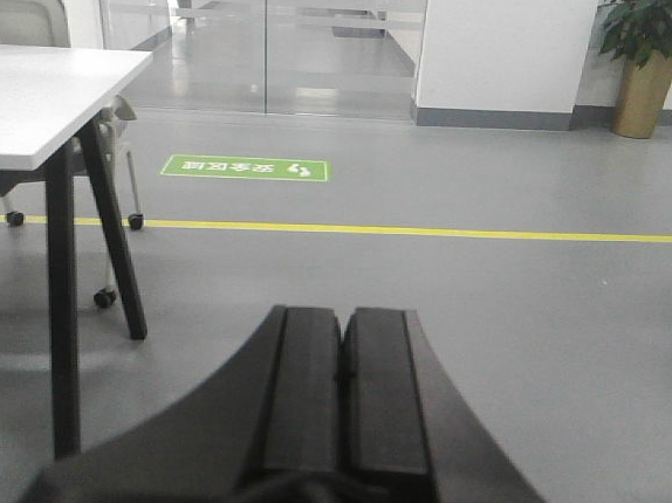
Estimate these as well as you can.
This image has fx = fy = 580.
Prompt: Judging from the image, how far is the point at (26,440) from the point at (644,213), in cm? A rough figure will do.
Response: 242cm.

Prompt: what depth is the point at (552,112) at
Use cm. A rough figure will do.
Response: 353cm.

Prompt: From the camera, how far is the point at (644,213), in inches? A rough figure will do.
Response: 99in.

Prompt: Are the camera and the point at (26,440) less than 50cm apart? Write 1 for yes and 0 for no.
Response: 0

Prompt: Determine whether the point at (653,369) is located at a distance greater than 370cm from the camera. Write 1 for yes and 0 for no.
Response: 0

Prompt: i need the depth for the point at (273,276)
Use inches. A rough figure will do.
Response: 75in.

